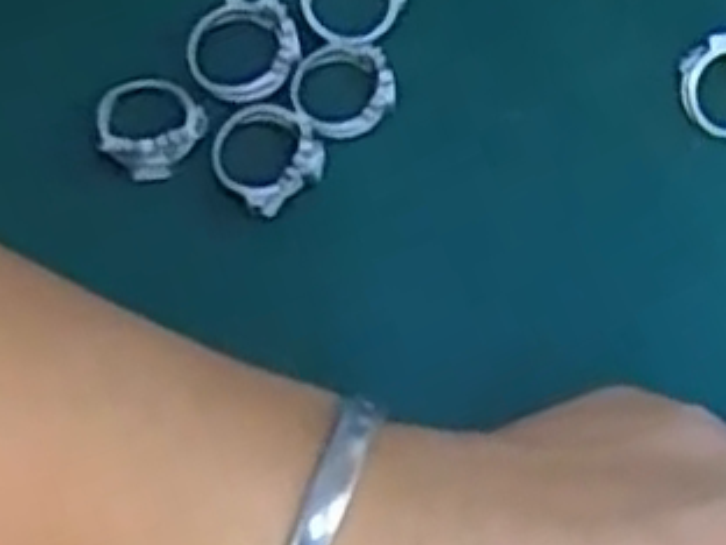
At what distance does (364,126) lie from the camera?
0.311 m

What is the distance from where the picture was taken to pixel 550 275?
1.023 ft

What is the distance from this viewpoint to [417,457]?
0.237m

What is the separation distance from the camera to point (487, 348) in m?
0.309

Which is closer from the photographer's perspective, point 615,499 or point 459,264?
point 615,499

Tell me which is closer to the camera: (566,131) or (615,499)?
(615,499)

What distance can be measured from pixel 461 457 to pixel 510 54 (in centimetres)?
11.2

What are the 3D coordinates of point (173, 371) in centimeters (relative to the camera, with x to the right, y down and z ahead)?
(-3.1, 1.6, 24.1)

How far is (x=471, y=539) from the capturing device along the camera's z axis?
0.223m

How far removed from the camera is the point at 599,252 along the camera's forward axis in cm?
31.1

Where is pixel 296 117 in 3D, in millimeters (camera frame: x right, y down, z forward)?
(-13, -32, 307)

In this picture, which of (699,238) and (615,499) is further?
(699,238)

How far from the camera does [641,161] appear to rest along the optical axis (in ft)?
1.025

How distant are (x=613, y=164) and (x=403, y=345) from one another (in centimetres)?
6.1

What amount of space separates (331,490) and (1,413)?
5.3cm

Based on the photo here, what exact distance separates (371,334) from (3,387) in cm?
9.5

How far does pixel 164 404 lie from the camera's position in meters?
0.236

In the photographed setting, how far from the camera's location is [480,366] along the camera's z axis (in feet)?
1.013

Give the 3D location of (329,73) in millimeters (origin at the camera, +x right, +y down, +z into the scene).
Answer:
(-7, -43, 317)
